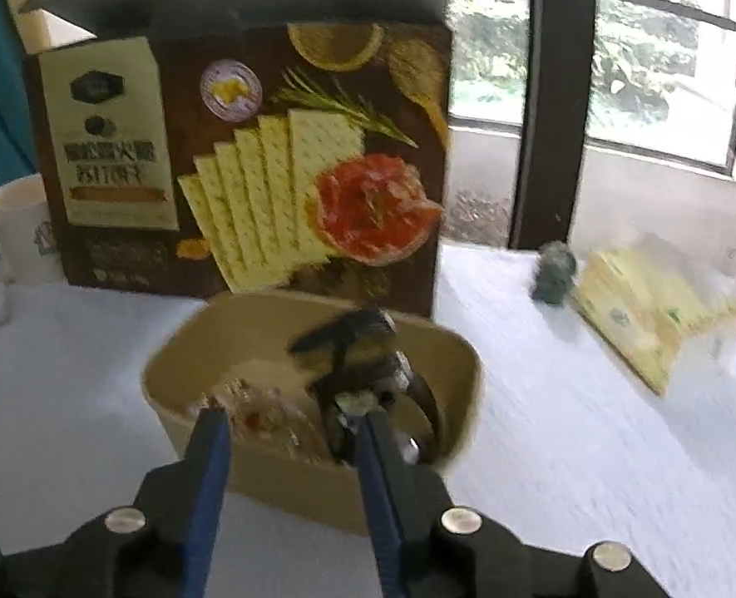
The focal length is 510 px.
The yellow packet at (649, 306) has a depth from the camera of 32.9 cm.
Measured from the camera, the spot at (213, 452) is 9.6 cm away.
In this image, the depth of the spot at (572, 481) is roughly 25.7 cm.
Checking the spot at (705, 240) against the spot at (313, 2), the farther from the camera turns out to be the spot at (705, 240).
The distance separating the yellow packet at (649, 306) and the spot at (680, 149) is roughly 203.6 cm.
From where the picture was taken, the spot at (661, 126) is about 185.3 cm away.
Seen from the camera, the spot at (460, 233) lies at a depth of 185.1 cm.
